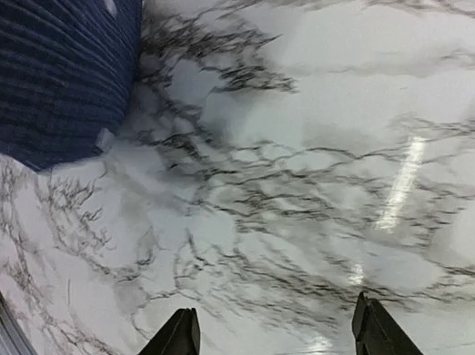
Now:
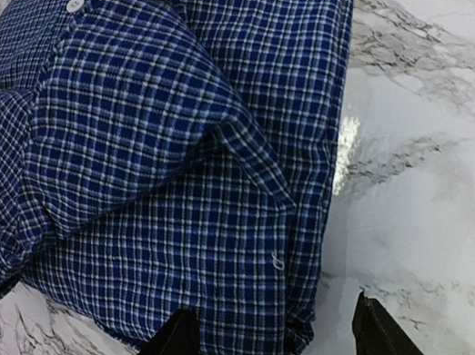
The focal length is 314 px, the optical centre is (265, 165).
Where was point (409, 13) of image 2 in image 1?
out of view
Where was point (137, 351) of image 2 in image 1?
on the gripper
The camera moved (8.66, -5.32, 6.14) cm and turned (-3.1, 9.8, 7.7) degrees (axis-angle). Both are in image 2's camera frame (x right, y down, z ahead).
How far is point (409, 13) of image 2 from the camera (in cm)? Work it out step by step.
Match in image 1: out of view, so can't triangulate
Depth ≈ 13.5 cm
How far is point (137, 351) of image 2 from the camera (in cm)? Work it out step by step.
Match in image 1: it moves with the camera, so can't triangulate
Depth ≈ 6.6 cm
